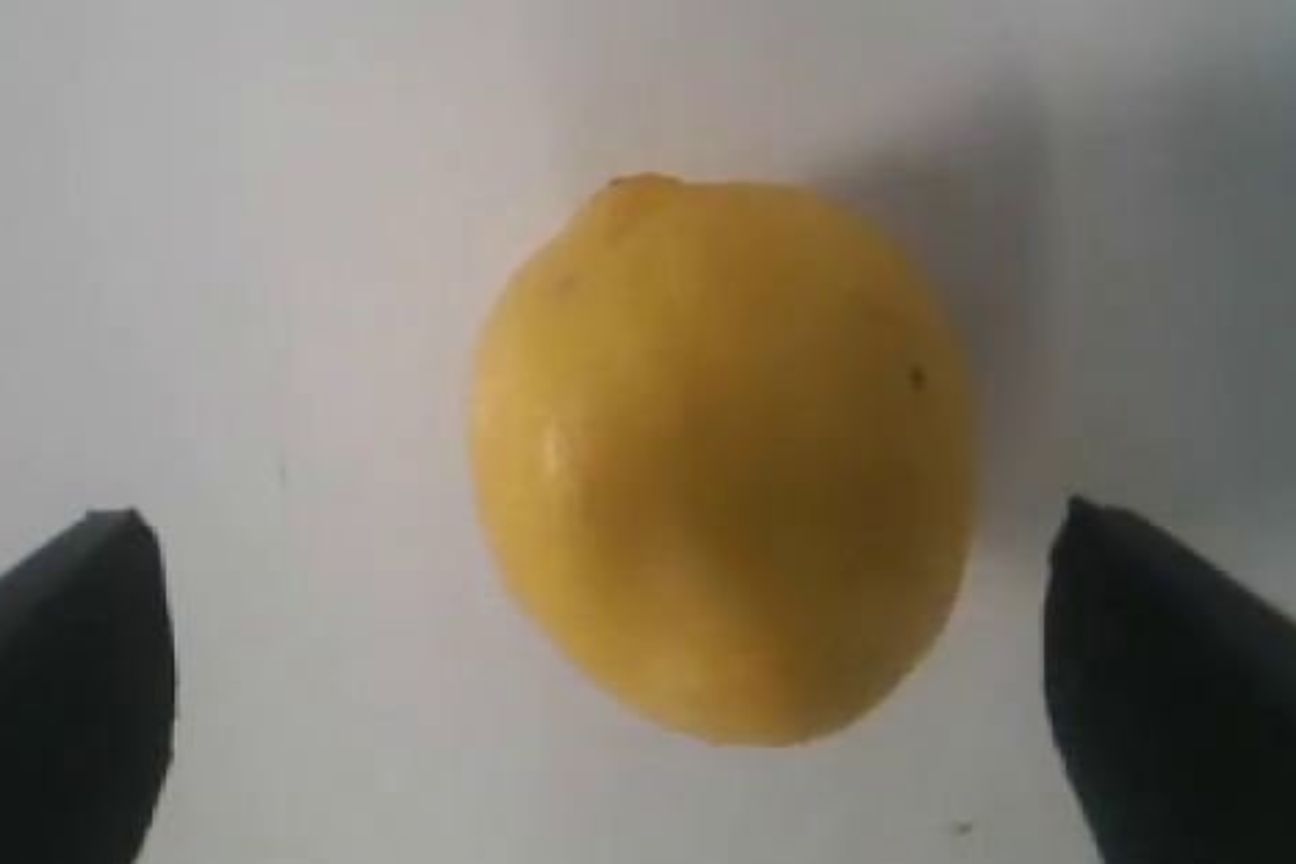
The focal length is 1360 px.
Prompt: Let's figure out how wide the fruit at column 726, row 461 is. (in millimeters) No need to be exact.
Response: 55 millimeters.

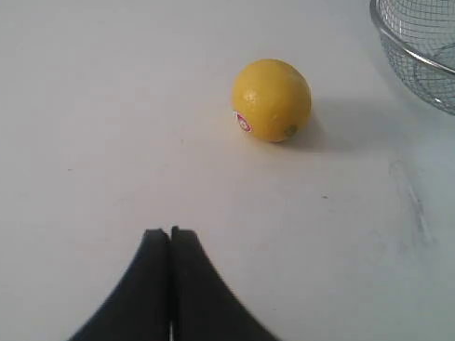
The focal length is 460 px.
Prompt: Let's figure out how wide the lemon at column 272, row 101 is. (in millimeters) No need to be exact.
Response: 54 millimeters.

